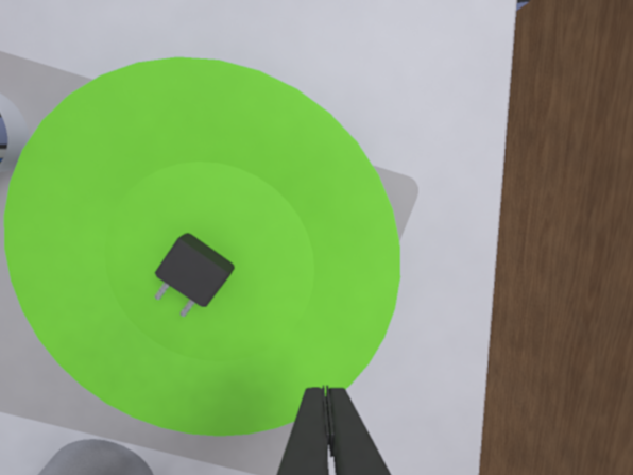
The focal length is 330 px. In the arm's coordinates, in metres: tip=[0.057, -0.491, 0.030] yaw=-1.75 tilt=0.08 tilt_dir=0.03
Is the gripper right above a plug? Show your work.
Plug: at (193, 271)
Spot straight below the gripper: (316, 298)
Gap right in the image: about -0.073 m
Gap up in the image: about 0.025 m
Image right, in the arm's axes = (cos(yaw), sin(yaw)) = (cos(-1.75), sin(-1.75)) = (-0.178, -0.984)
Image up, in the arm's axes = (-sin(yaw), cos(yaw)) = (0.984, -0.178)
Move = gap right * image right + gap up * image up = -0.073 * (-0.178, -0.984) + 0.025 * (0.984, -0.178) = (0.038, 0.067) m
Goal = tip + move = (0.057, -0.491) + (0.038, 0.067) = (0.095, -0.424) m
Distance to move = sqrt(0.038^2 + 0.067^2) = 0.077 m
Lined up (within 0.02 m)? 0.077 >= 0.02, so no
